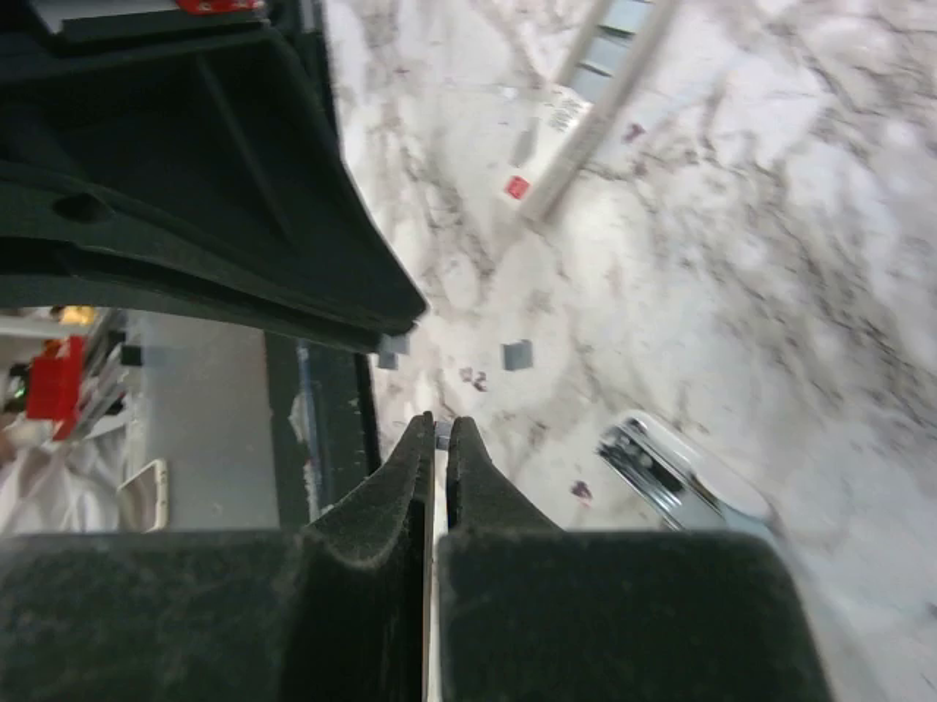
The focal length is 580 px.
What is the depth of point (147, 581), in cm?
3.2
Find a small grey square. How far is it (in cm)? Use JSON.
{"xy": [519, 354], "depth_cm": 27.7}
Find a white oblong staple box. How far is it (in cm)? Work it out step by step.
Location: (620, 35)
Edge pixels: (550, 85), (612, 121)
Size in pixels = sqrt((612 - 550)**2 + (121 - 85)**2) = 72 px
Physical size ~ 3.1 cm
Distance from the camera = focal length * physical size / size in pixels = 580 * 3.1 / 72 = 25.0 cm
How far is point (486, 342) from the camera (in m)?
0.295
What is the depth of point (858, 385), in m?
0.174
